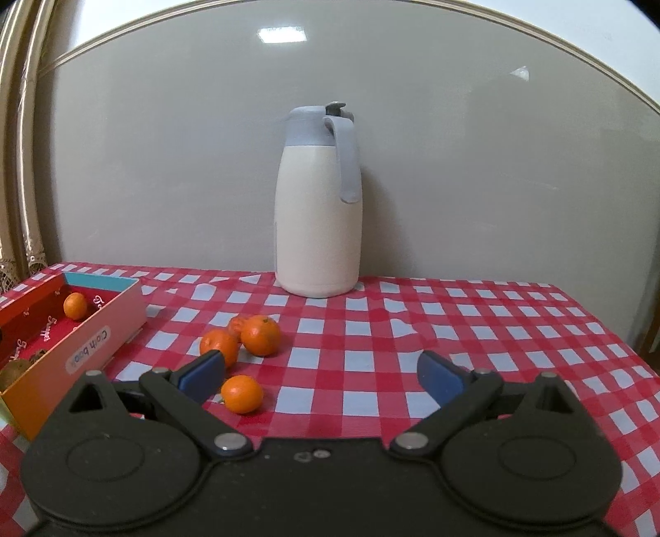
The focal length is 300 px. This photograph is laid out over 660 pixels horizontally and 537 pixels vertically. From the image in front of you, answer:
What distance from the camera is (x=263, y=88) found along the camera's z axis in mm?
447

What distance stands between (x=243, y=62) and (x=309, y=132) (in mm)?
239

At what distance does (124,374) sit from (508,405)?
12.33 inches

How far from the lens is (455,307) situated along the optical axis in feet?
1.356

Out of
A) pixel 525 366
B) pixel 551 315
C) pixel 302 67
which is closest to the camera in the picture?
pixel 525 366

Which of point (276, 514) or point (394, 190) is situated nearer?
point (276, 514)

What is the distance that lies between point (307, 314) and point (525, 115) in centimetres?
53.3

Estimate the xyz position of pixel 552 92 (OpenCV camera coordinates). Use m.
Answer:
(0.456, -0.372, 0.393)

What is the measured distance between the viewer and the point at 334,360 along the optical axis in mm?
300

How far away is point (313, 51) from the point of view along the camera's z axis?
0.418 metres

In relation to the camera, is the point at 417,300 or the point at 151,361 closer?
the point at 151,361

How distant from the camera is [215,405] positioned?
231mm

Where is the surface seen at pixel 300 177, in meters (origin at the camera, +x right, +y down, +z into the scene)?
(-0.028, -0.131, 0.377)

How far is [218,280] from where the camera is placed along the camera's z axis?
0.482 m

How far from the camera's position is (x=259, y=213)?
52.8cm

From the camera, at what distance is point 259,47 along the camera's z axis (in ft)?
1.369

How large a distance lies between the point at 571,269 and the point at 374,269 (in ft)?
1.506

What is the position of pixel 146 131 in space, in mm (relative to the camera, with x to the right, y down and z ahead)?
(-342, -289, 479)

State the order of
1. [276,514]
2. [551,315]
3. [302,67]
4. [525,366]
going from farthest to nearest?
1. [302,67]
2. [551,315]
3. [525,366]
4. [276,514]

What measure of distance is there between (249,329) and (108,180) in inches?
20.39

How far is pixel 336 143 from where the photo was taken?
32.6cm

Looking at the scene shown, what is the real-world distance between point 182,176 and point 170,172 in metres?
0.030

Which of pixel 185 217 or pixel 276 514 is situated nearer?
pixel 276 514
